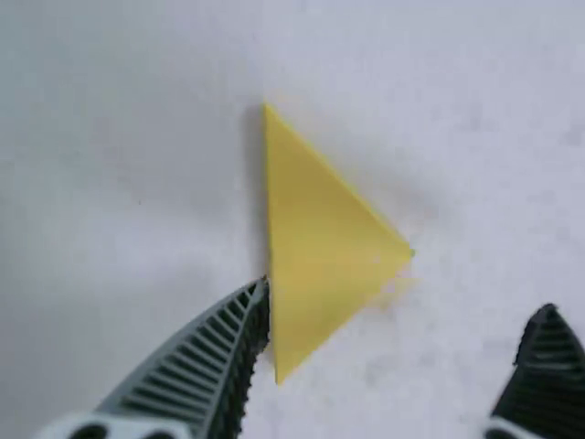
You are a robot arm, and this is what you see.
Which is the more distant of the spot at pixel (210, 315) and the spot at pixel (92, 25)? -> The spot at pixel (92, 25).
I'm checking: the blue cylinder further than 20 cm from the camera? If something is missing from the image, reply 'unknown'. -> unknown
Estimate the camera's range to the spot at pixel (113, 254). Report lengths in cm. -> 14.7 cm.
